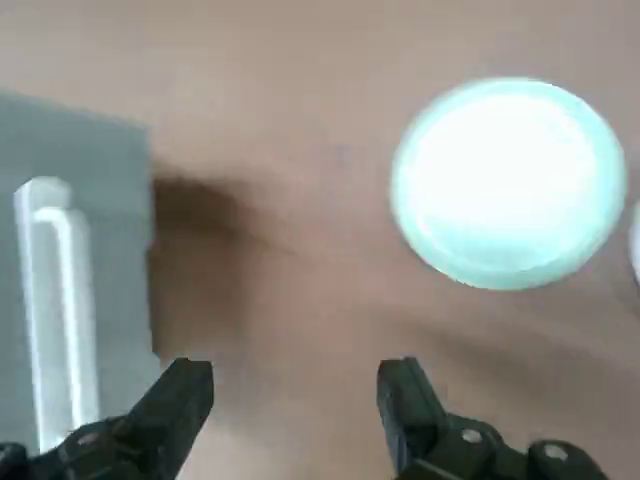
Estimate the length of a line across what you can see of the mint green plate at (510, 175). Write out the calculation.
Real span ≈ 19.1 cm
Edge pixels: (508, 79), (508, 289)
Span in the image = 289 − 79 = 210 px
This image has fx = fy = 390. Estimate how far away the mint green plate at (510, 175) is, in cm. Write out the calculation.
Distance from the camera = focal length × real span ÷ span in the image = 390 × 19.1 ÷ 210 = 35.5 cm
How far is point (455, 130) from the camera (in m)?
0.37
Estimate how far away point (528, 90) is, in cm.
33.8
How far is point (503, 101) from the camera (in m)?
0.35
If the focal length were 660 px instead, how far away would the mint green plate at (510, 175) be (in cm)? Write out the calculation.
Distance from the camera = focal length × real span ÷ span in the image = 660 × 19.1 ÷ 210 = 60.0 cm
